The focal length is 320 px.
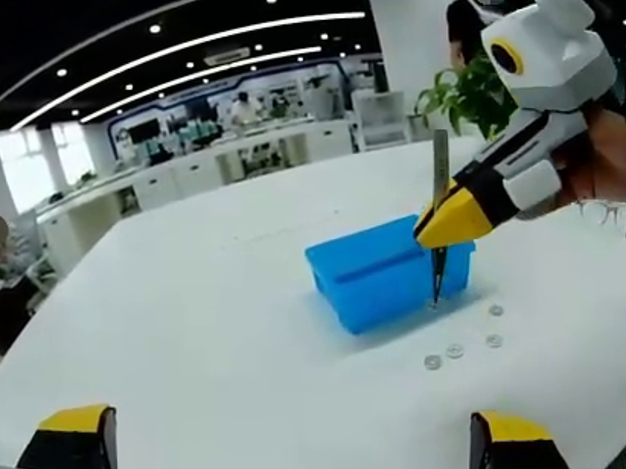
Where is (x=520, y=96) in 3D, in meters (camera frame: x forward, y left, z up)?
(0.172, -0.141, 0.096)

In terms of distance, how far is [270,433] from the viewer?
215 millimetres

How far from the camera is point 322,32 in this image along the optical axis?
472.7cm

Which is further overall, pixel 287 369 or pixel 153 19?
pixel 153 19

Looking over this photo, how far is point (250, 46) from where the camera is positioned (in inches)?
186.40

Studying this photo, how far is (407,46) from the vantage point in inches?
120.09

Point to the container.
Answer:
(378, 274)

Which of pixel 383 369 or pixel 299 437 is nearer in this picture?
pixel 299 437

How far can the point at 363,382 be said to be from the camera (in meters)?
0.249

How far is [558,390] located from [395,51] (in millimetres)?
3907

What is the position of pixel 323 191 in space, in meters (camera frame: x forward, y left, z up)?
(0.786, -0.027, 0.106)

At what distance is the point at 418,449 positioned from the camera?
0.179 meters

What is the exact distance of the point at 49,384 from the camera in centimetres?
28.4

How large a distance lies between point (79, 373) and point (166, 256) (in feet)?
1.083

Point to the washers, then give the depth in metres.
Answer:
(454, 352), 0.256 metres

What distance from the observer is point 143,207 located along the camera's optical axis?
253.5 centimetres

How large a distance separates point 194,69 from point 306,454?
5769 millimetres

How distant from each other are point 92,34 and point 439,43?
3803 millimetres

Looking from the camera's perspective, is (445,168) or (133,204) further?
(133,204)
